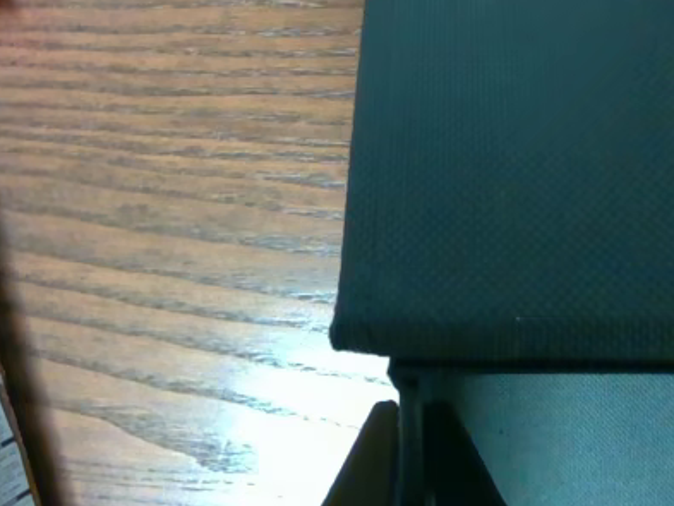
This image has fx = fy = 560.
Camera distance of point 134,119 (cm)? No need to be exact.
Approx. 17 centimeters
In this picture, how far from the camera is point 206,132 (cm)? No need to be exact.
Approx. 16 centimeters
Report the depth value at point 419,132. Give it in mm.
Approx. 75 millimeters
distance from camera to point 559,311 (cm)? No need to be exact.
Approx. 6 centimeters
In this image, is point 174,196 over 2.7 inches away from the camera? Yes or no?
Yes
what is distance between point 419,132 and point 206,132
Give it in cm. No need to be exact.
Approx. 10 centimeters
